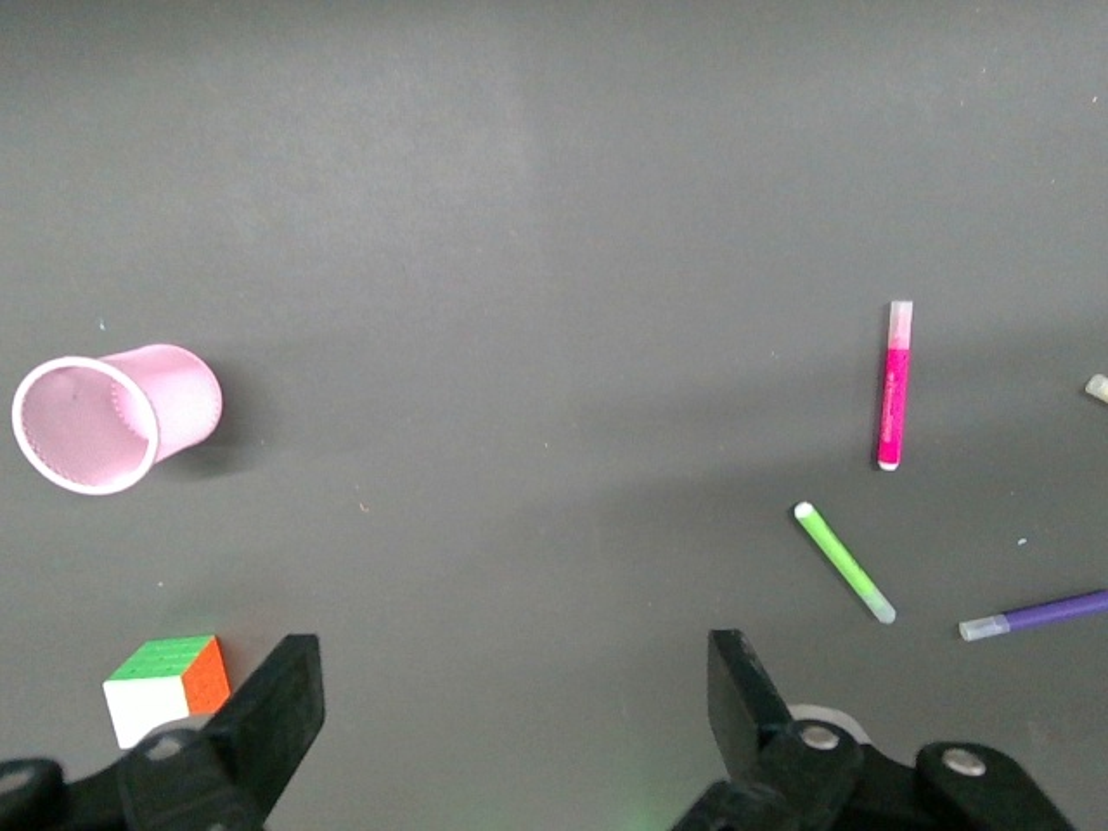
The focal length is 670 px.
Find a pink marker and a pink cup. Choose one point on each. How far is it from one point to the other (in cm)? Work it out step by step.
Pink marker: at (897, 359), depth ≈ 50.5 cm
Pink cup: at (94, 419), depth ≈ 47.7 cm
Difference across the image ≈ 59.1 cm
Depth difference = 50.5 − 47.7 = 2.8 cm
Straight-line distance = √(difference across the image² + depth difference²) = √(59.1² + 2.8²) = 59.2 cm
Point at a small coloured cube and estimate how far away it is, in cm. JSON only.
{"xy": [175, 679], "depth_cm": 50.8}
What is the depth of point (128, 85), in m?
0.463
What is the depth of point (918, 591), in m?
0.565
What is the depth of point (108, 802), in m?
0.100
